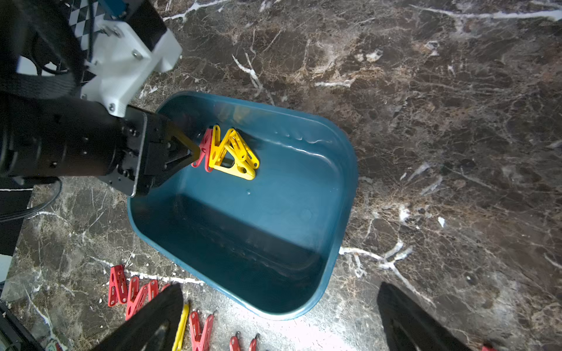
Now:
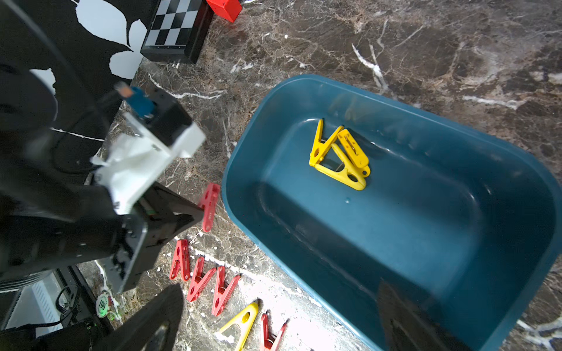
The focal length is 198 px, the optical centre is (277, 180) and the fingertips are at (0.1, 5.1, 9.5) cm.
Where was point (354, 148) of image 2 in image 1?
[238, 145]
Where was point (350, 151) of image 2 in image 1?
[236, 148]
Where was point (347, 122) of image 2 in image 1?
[234, 124]
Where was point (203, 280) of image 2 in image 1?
[138, 298]
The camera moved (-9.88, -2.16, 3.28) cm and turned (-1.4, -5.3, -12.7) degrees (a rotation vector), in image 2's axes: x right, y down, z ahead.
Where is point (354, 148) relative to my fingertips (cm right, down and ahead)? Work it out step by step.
Match in image 1: (238, 145)
Lens distortion: small
Without the rotation = (238, 145) rotated by (1.4, 5.3, 12.7) degrees = (266, 135)
Parallax in x = 266 − 354 = -88 px
Pixels from centre = 266 − 277 = -11 px
Depth = (focal length × move right − pixels from centre × move ahead) / parallax = (198 × (-9.88) − (-11) × 3.28) / (-88) = (-1956.24 − (-36.08)) / (-88) = -1920.16 / (-88) = 21.8 cm
Right of the camera ≈ 8.5 cm
Down from the camera ≈ -3.3 cm
Offset = (right, down, depth) − fingertips = (8.5, -3.3, 21.8) − (0.1, 5.1, 9.5) = (8.4, -8.4, 12.3) cm
Between the fingers? no
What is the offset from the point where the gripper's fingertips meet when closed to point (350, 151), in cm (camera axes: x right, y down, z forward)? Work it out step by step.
Match in image 1: (236, 148)
Lens distortion: small
Without the rotation = (236, 148) rotated by (1.4, 5.3, 12.7) degrees = (263, 137)
Parallax in x = 263 − 350 = -87 px
Pixels from centre = 263 − 277 = -14 px
Depth = (focal length × move right − pixels from centre × move ahead) / parallax = (198 × (-9.88) − (-14) × 3.28) / (-87) = (-1956.24 − (-45.92)) / (-87) = -1910.32 / (-87) = 22.0 cm
Right of the camera ≈ 8.1 cm
Down from the camera ≈ -3.0 cm
Offset = (right, down, depth) − fingertips = (8.1, -3.0, 22.0) − (0.1, 5.1, 9.5) = (8.0, -8.1, 12.5) cm
Between the fingers? no
